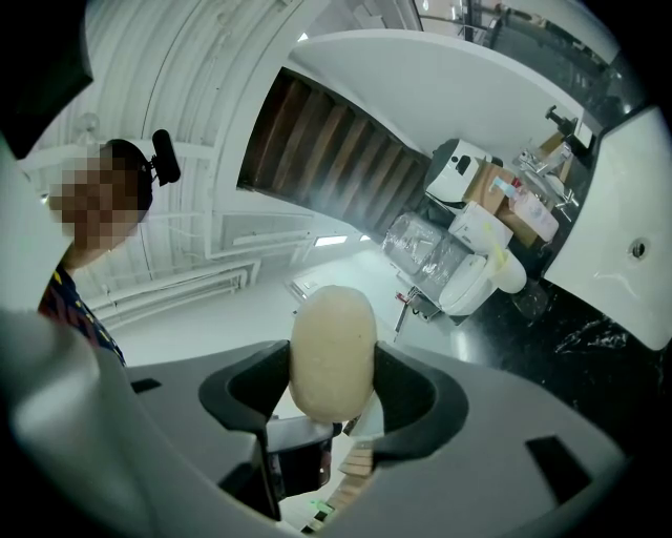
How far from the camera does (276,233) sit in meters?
2.153

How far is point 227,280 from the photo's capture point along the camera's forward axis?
1.938 meters

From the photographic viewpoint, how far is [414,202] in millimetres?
2143

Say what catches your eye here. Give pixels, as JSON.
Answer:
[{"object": "soap", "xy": [332, 353]}]

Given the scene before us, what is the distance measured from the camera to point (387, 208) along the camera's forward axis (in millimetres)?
2203

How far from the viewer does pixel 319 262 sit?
3506 mm

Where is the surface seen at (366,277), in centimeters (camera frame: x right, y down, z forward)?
(76.6, 30.3, 383.5)

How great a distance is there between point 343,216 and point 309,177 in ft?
2.367

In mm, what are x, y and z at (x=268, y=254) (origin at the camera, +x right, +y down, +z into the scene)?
(-1056, -169, 2359)

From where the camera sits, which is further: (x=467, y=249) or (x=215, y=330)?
(x=215, y=330)

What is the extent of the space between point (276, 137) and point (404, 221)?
4.888 feet

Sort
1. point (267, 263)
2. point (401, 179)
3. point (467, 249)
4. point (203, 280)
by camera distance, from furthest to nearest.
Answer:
point (267, 263)
point (401, 179)
point (203, 280)
point (467, 249)

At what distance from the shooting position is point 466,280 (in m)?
0.812

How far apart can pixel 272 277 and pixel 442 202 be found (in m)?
2.544

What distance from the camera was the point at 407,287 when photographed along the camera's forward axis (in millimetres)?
4411

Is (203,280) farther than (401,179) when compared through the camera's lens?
No

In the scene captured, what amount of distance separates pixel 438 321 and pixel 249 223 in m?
2.703

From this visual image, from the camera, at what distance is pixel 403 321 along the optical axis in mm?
3081
